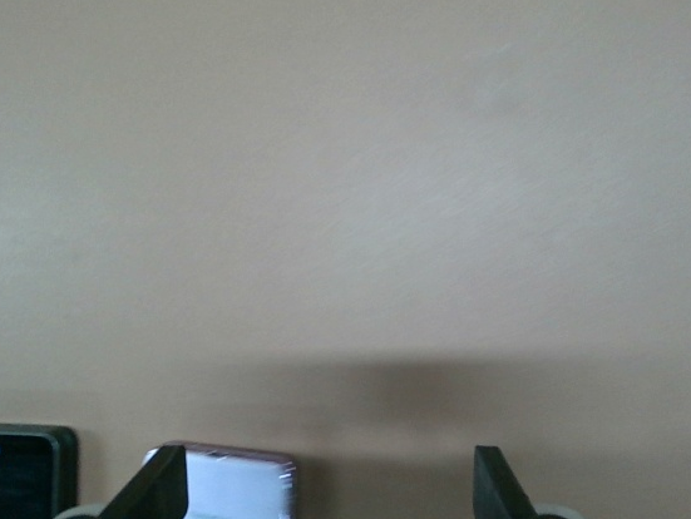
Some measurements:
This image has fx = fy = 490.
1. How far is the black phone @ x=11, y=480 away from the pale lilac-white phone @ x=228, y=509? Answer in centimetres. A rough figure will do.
12 cm
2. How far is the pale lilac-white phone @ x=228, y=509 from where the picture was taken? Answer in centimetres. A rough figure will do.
23 cm
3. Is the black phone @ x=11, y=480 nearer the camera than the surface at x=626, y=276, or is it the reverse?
the surface at x=626, y=276
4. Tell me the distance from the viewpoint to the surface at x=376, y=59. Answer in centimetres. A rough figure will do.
24 cm
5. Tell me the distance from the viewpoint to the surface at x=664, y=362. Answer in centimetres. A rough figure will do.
21 cm
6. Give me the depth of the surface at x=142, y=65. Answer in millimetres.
262 mm
